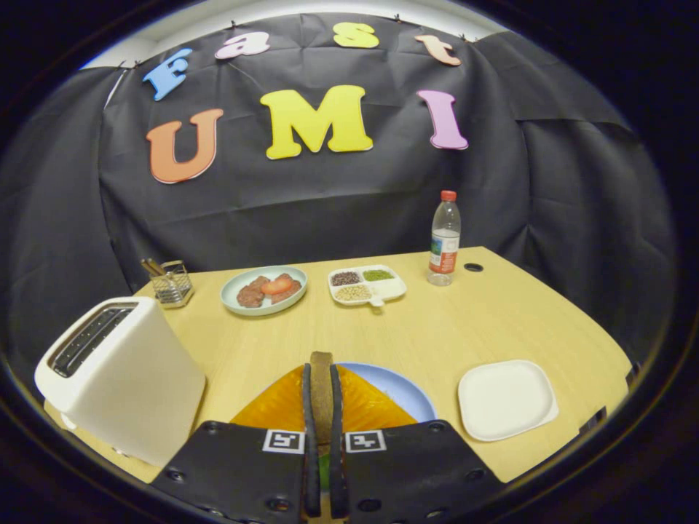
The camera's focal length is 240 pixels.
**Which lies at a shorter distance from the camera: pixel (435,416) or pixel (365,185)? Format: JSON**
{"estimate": "pixel (435,416)"}

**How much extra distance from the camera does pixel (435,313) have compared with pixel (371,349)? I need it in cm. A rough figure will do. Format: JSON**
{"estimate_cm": 8}

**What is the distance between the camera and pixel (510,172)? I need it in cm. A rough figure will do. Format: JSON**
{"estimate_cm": 75}

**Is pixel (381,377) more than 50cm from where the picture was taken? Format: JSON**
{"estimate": false}

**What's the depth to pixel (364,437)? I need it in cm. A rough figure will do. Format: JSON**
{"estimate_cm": 6}

